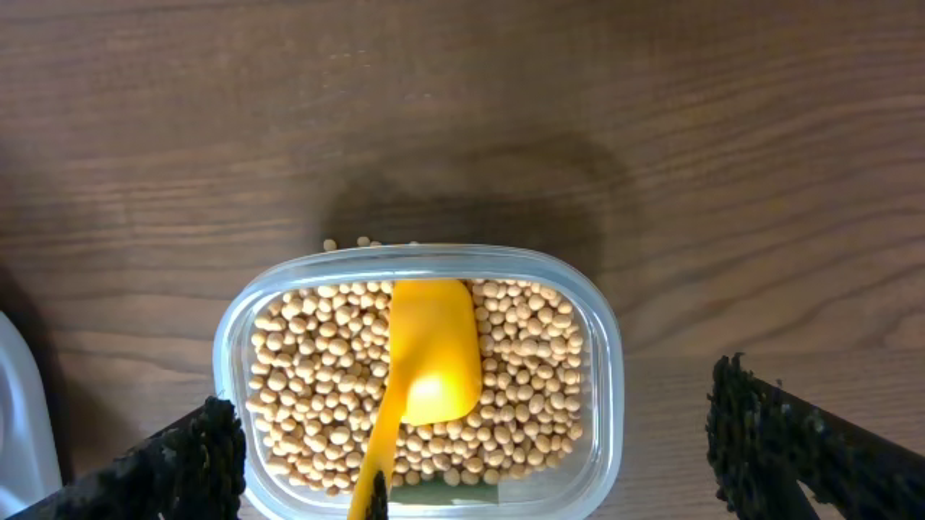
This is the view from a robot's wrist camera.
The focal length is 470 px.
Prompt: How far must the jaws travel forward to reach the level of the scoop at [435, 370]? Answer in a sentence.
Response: Moving straight along its axis, the tool tip reaches the level of the scoop at [435, 370] after 0.074 meters.

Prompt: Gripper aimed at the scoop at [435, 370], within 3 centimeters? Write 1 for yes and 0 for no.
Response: 0

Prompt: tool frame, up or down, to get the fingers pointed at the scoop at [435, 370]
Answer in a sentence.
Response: For pointing at the scoop at [435, 370], the required vertical shift in the tool frame is down.

